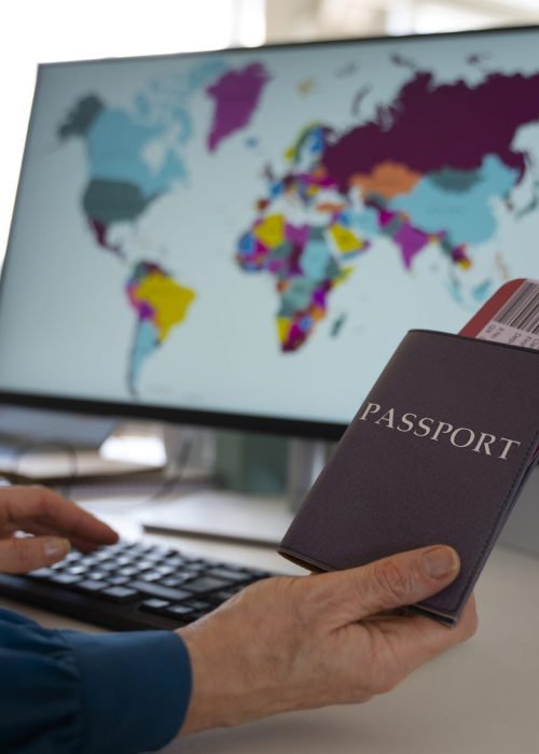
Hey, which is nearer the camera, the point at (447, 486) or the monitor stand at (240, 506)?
the point at (447, 486)

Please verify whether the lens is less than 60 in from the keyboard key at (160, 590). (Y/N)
Y

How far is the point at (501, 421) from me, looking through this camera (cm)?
68.2 cm

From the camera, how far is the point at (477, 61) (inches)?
40.4 in

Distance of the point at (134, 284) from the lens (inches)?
45.5 in

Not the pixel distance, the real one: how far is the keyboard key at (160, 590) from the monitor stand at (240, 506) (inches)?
19.4 in

